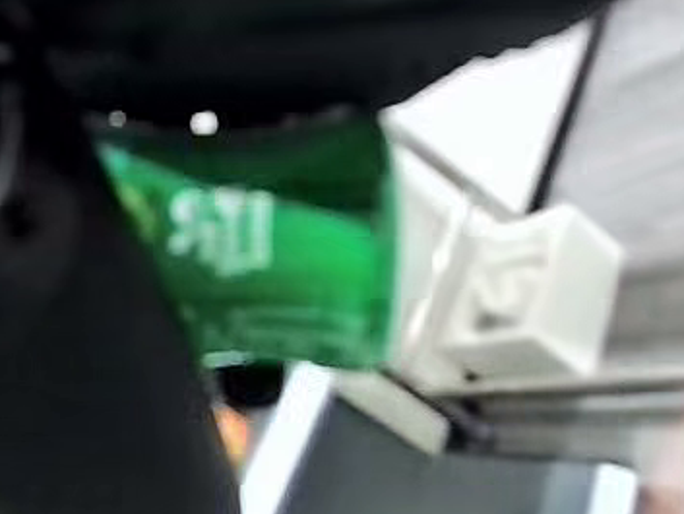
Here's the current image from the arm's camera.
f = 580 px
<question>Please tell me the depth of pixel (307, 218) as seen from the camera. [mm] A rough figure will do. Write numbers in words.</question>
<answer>Eighty-eight millimetres</answer>
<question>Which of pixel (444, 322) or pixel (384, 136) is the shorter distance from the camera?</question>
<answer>Pixel (384, 136)</answer>
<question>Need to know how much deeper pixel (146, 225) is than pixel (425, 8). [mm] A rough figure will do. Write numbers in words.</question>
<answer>Twenty-four millimetres</answer>
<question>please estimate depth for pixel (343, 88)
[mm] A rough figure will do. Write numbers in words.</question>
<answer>Seventy millimetres</answer>
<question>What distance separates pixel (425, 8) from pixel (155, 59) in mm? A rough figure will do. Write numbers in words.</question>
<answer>Twenty-seven millimetres</answer>
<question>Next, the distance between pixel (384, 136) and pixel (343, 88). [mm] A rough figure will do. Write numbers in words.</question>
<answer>Nineteen millimetres</answer>
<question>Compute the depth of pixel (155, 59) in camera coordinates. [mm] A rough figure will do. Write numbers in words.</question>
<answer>Fifty-eight millimetres</answer>
